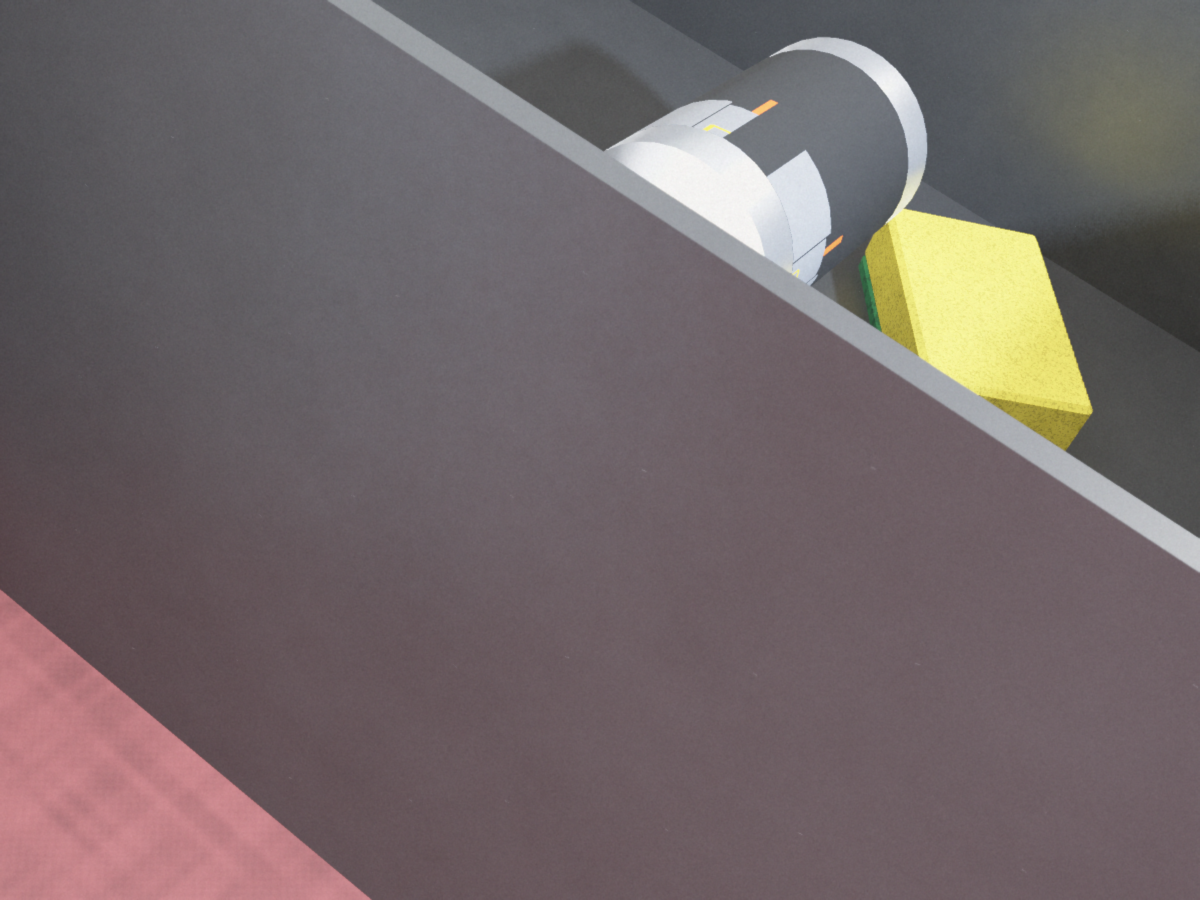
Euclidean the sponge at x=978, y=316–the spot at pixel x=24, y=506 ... 32.2 cm.
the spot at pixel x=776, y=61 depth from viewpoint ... 48.2 cm.
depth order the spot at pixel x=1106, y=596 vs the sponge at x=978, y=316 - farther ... The sponge at x=978, y=316.
